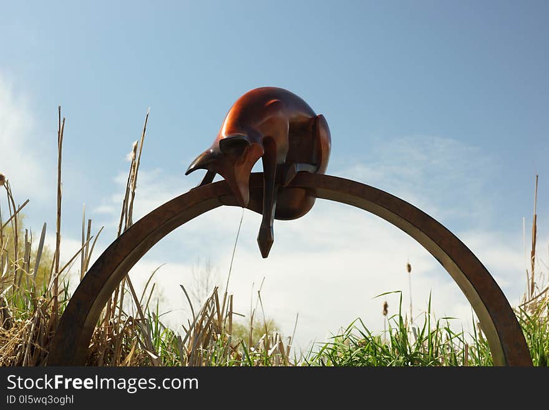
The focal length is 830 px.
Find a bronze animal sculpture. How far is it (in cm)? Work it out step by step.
Location: (277, 153)
Opposite edges: (262, 256), (275, 88)
Span in the image = √((275 - 262)² + (256 - 88)²) = 169 px
Physical span ≈ 82.9 cm
Distance from the camera = focal length · physical span / span in the image = 830 · 82.9 / 169 = 407.1 cm
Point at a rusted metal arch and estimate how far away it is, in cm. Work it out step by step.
Location: (325, 188)
Opposite edges: (89, 270), (478, 263)
Span in the image = √((478 - 89)² + (270 - 263)²) = 389 px
Physical span ≈ 188.0 cm
Distance from the camera = focal length · physical span / span in the image = 830 · 188.0 / 389 = 401.1 cm
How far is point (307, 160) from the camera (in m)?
4.234
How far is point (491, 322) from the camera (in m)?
3.887
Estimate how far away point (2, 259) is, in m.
4.867
